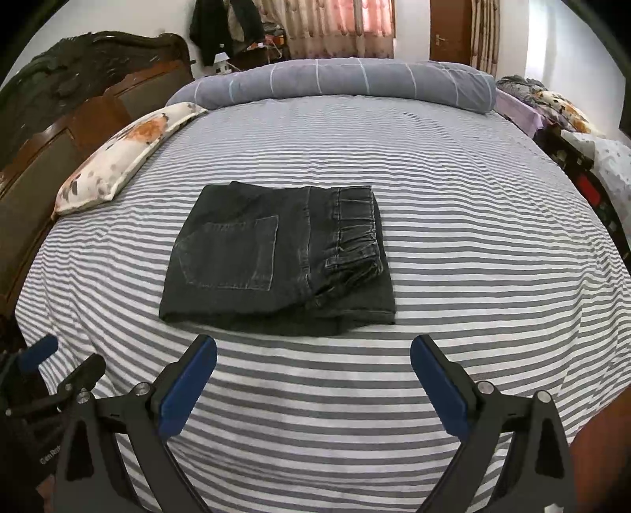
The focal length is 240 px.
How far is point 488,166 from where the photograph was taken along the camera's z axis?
0.422 metres

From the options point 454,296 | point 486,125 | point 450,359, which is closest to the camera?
point 450,359

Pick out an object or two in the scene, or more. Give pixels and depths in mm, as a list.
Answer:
- grey-and-white striped sheet (473, 236): 298 mm
- rolled grey duvet (335, 82): 736 mm

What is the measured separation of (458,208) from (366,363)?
287 millimetres

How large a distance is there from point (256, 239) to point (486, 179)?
46.8cm

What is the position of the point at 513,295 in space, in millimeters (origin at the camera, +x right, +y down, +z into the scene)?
(265, 38, 239)

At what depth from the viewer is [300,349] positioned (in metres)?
0.233

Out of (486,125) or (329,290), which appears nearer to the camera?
(329,290)

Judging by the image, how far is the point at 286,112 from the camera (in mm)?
647

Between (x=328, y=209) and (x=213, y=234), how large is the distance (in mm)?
153

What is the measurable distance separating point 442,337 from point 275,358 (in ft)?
0.579

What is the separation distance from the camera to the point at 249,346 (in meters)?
0.238

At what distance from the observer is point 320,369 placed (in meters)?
0.221

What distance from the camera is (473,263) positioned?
0.898 feet

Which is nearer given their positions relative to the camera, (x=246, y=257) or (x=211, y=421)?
(x=211, y=421)

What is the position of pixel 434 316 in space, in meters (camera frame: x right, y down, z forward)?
(0.132, 0.054, 0.239)

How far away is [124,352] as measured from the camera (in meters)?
0.233

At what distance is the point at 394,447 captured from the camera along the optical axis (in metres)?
0.171
